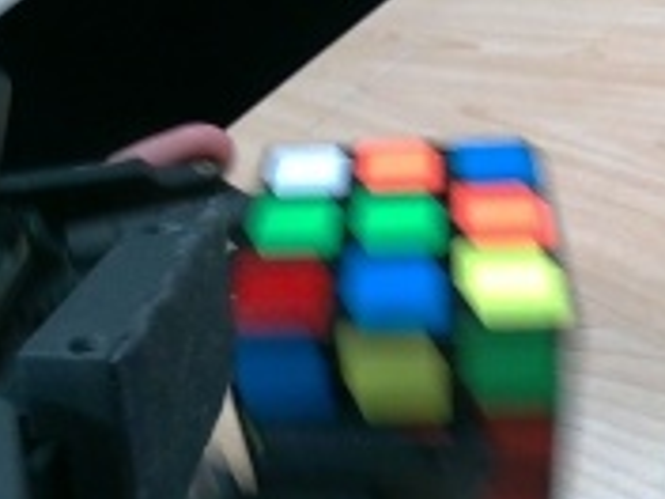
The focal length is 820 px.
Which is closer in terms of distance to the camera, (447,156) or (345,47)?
(447,156)

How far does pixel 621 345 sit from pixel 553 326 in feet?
0.54

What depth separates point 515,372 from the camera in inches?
4.85

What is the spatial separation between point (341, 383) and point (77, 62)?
0.99 metres

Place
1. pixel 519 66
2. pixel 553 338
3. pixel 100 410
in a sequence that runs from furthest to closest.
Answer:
pixel 519 66, pixel 553 338, pixel 100 410

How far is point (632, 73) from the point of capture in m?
0.38

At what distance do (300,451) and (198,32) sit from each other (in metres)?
1.04

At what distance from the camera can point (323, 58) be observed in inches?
21.55

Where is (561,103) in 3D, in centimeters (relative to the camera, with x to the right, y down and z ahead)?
(11.0, -7.0, 38.4)

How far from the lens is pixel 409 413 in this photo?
0.425 feet

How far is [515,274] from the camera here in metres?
0.12

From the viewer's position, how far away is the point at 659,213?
302mm

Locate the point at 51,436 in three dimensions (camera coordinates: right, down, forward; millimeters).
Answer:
(-22, 15, 69)

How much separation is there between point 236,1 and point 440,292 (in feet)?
3.53

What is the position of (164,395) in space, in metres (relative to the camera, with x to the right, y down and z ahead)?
(-0.015, 0.013, 0.076)

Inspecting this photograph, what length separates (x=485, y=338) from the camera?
0.12m

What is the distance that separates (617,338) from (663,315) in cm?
1.7

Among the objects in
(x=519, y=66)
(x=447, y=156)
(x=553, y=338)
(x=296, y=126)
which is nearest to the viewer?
(x=553, y=338)

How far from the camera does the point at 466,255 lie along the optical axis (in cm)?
12.8

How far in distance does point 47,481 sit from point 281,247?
72mm

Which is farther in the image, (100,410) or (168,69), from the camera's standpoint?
(168,69)

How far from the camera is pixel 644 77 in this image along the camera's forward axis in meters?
0.37

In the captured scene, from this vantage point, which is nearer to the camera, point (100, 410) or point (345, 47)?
point (100, 410)
